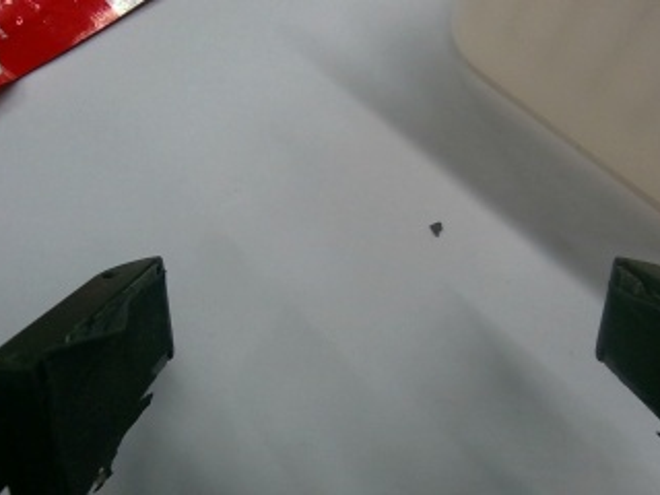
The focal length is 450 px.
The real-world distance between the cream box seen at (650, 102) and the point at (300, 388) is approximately 12.3 cm.
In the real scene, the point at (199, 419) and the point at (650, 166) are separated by 14.9 cm, point to point.
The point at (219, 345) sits 12.4 cm from the camera.
